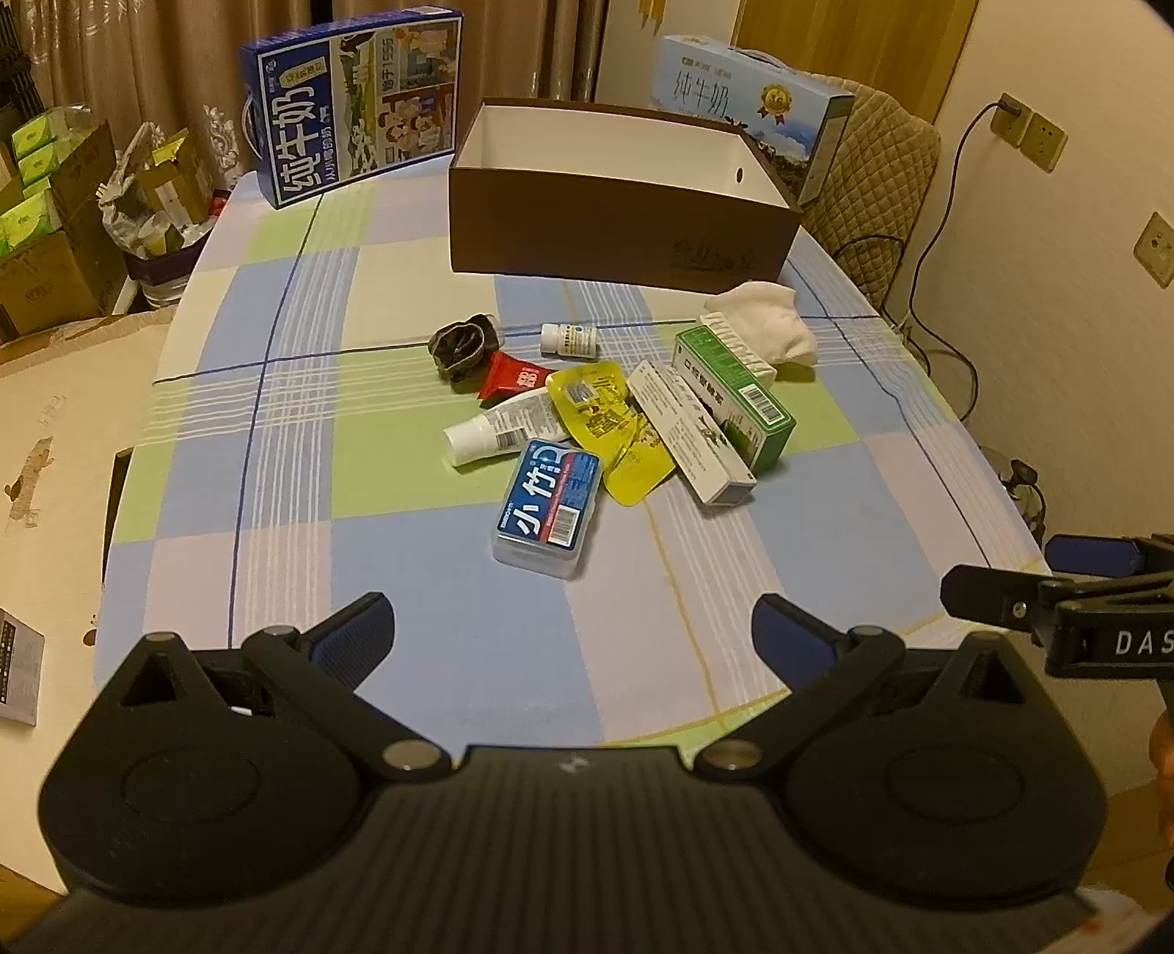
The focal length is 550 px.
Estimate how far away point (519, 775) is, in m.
0.057
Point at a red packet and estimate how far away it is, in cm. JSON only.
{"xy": [514, 375], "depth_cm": 42.3}
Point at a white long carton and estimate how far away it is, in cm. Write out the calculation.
Pixel: (690, 434)
Edge pixels: (640, 363), (737, 504)
Apparent span = sqrt((737 - 640)**2 + (504 - 363)**2) = 171 px
Real span ~ 13.2 cm
Distance = focal length * real span / apparent span = 550 * 13.2 / 171 = 42.5 cm
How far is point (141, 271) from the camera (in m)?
0.887
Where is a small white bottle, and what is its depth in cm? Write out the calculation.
Pixel: (569, 340)
Edge pixels: (540, 340), (600, 344)
Apparent span = sqrt((600 - 540)**2 + (344 - 340)**2) = 60 px
Real span ~ 5.1 cm
Distance = focal length * real span / apparent span = 550 * 5.1 / 60 = 46.8 cm
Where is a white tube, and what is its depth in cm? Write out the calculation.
Pixel: (500, 431)
Edge pixels: (494, 407), (510, 453)
Apparent span = sqrt((510 - 494)**2 + (453 - 407)**2) = 49 px
Real span ~ 3.5 cm
Distance = focal length * real span / apparent span = 550 * 3.5 / 49 = 39.3 cm
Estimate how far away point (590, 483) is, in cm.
35.4
